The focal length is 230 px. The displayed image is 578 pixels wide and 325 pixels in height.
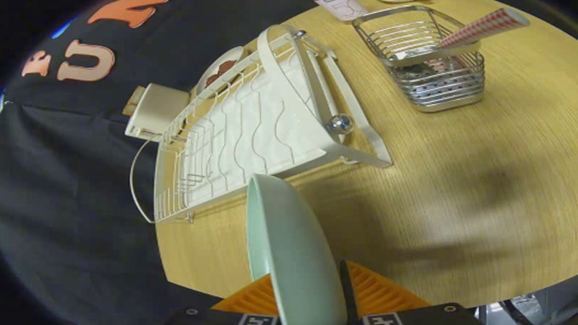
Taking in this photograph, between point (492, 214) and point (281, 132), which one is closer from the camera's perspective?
point (492, 214)

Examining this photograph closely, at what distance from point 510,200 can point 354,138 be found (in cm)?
18.3

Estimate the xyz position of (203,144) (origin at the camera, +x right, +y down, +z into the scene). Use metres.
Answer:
(-0.184, -0.046, 0.484)

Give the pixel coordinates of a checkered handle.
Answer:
(482,28)

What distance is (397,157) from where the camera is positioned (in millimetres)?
219

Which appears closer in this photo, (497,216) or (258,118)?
(497,216)

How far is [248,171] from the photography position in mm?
352

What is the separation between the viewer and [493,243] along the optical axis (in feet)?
0.440

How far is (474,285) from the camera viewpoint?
135 millimetres

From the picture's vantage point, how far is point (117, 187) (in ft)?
3.185

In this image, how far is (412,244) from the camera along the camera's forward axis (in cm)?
19.1

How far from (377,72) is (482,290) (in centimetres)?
30.1

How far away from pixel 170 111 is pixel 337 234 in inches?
24.00

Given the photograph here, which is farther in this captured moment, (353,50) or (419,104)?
(353,50)

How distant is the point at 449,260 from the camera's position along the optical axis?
0.527 ft

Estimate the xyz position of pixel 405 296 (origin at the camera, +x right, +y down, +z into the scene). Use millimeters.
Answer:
(53, 70, 82)

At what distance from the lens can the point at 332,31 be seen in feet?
1.079

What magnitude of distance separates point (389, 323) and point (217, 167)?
0.403 m
